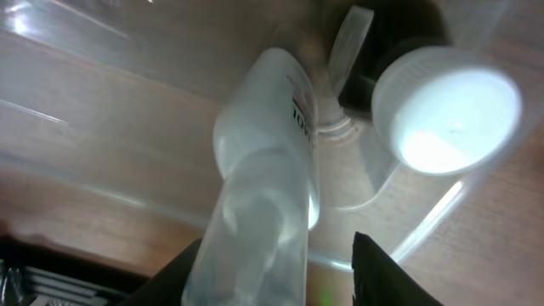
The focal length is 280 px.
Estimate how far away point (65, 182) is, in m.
0.255
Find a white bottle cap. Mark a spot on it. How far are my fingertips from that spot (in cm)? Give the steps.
Where the fingertips would meet: at (268, 253), depth: about 9.5 cm
White bottle cap: at (446, 100), depth: about 6.2 cm
Ahead = object depth - fingertip depth = 6.2 - 9.5 = -3.3 cm
Right of the fingertips: about 4.0 cm
Down from the fingertips: about -4.6 cm
Total distance = sqrt(ahead^2 + right^2 + down^2) = sqrt((-3.3)^2 + 4.0^2 + (-4.6)^2) = 6.9 cm
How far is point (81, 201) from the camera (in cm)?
26.6
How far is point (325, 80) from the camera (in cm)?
17.9
